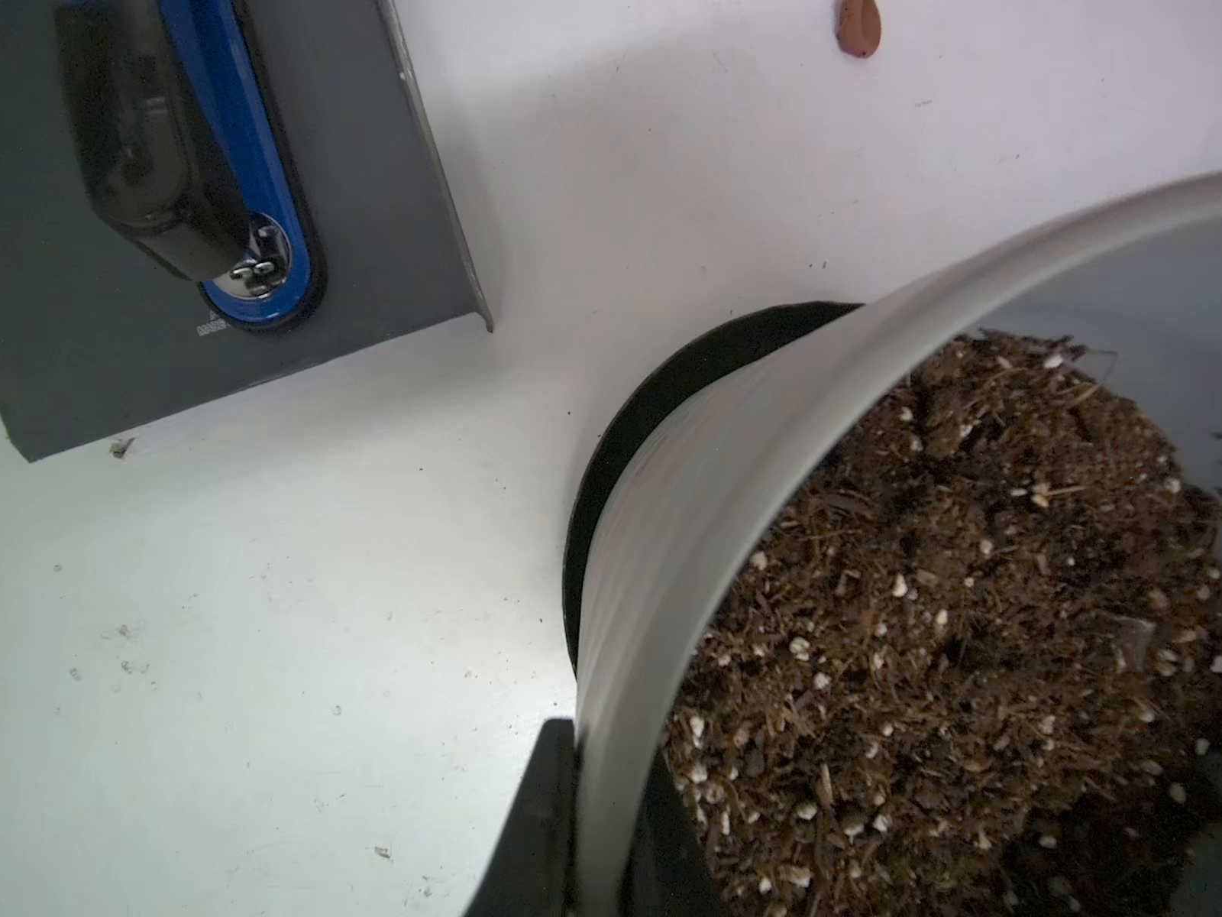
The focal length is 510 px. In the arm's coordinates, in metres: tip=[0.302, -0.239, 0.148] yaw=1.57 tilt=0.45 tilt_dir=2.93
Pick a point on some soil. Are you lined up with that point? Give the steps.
Soil: at (953, 714)
Going straight down, the gripper lands at: (569, 562)
Gap right in the picture ≈ 0.102 m
Gap up in the picture ≈ -0.019 m
Picture right, in the arm's axes = (cos(yaw), sin(yaw)) = (cos(1.57), sin(1.57)) = (0.001, 1.000)
Picture up, in the arm's axes = (-sin(yaw), cos(yaw)) = (-1.000, 0.001)
Move = gap right · picture right + gap up · picture up = 0.102 · (0.001, 1.000) + (-0.019) · (-1.000, 0.001) = (0.019, 0.102) m
Goal = tip + move = (0.302, -0.239) + (0.019, 0.102) = (0.321, -0.137) m
Length of the move = √(0.019² + 0.102²) = 0.104 m
Lined up (within 0.02 m)? 0.104 ≥ 0.02, so no
